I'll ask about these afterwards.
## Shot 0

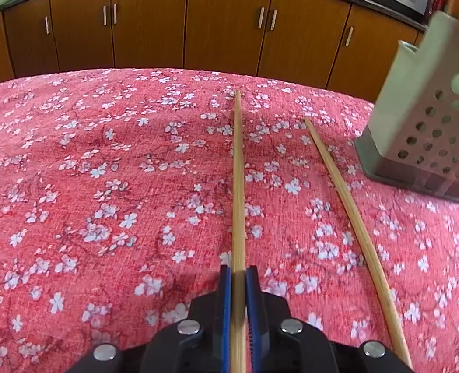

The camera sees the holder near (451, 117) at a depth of 137mm.
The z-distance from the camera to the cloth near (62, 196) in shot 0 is 144mm.
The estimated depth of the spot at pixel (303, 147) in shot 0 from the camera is 203mm.
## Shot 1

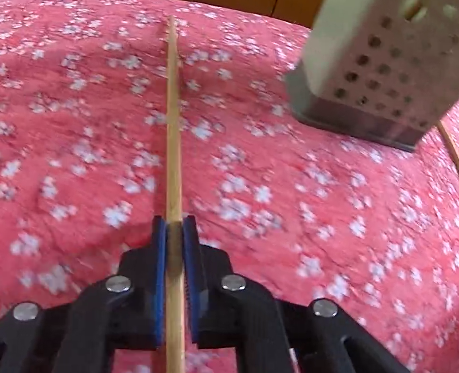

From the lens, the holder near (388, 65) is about 153mm away.
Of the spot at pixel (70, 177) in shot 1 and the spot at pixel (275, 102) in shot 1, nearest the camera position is the spot at pixel (70, 177) in shot 1.
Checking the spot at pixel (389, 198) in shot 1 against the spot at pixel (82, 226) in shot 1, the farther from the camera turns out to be the spot at pixel (389, 198) in shot 1.
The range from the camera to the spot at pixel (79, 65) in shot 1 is 161mm.
